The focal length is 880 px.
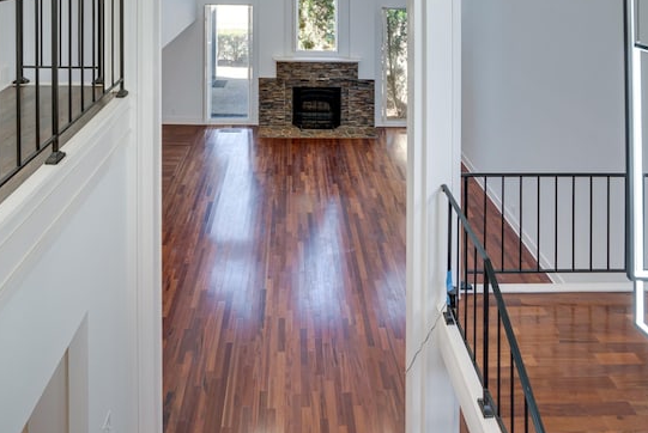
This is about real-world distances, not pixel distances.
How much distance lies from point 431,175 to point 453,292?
26.2 inches

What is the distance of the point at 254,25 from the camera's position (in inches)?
674

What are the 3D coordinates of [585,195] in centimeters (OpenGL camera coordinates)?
(242, 19, -815)

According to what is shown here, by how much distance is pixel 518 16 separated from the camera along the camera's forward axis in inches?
422

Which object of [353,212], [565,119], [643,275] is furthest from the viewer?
[353,212]

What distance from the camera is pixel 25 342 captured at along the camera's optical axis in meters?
3.19

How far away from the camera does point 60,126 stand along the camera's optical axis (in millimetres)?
4247

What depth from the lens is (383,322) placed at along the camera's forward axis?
8.34m

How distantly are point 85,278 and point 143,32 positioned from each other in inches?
60.9

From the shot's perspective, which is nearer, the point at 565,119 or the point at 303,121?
the point at 565,119

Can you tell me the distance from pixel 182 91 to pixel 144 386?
41.1ft

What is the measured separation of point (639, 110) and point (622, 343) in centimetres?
254

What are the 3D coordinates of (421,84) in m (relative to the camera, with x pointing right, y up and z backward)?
(0.55, 0.75, -4.94)

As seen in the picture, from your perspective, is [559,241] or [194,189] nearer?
[559,241]

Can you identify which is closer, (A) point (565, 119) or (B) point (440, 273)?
(B) point (440, 273)

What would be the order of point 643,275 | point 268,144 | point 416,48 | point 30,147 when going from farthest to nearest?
point 268,144, point 416,48, point 30,147, point 643,275

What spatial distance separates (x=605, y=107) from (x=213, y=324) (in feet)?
13.2

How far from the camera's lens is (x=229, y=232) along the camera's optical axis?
35.7 ft

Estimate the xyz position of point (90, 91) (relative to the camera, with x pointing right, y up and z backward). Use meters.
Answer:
(-1.40, 0.75, -5.24)

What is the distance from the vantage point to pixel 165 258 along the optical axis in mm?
9896

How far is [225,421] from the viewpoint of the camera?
658cm

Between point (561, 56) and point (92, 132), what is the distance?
234 inches

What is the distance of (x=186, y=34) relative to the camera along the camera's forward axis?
56.1 ft
